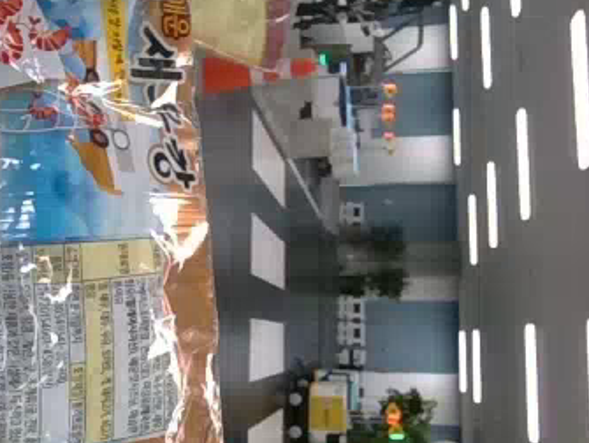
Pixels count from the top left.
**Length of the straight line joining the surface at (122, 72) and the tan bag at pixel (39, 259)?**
~60 mm

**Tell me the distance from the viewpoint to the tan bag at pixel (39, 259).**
That's 176 mm.

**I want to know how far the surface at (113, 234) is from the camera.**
It's about 186 mm away.

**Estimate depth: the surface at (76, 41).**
Roughly 192 mm.

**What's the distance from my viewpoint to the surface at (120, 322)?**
It's roughly 184 mm from the lens.

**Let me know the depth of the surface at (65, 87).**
About 187 mm from the camera.

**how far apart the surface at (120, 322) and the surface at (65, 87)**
Estimated: 67 mm.

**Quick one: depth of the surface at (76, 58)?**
It's about 191 mm away.

